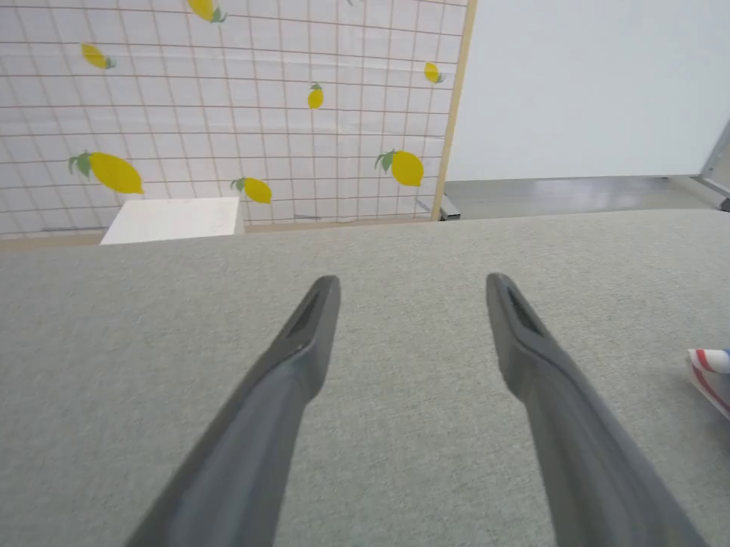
What's the camera depth reading for the spot at pixel (699,128)? Answer in a sentence. From the viewpoint of this photo, the spot at pixel (699,128) is 117.5 centimeters away.
Estimate how far from the lens the lemon-patterned grid panel located at (179,105) is. Answer in a sentence. The lemon-patterned grid panel located at (179,105) has a depth from the camera of 69.8 centimeters.
Could you estimate how far the spot at pixel (477,514) is from the camera? Answer in a sentence. Seen from the camera, the spot at pixel (477,514) lies at a depth of 16.7 centimeters.
Kindly provide the distance between the spot at pixel (477,514) and the lemon-patterned grid panel located at (179,105). Answer in a sentence. The distance separating the spot at pixel (477,514) and the lemon-patterned grid panel located at (179,105) is roughly 78.6 centimeters.
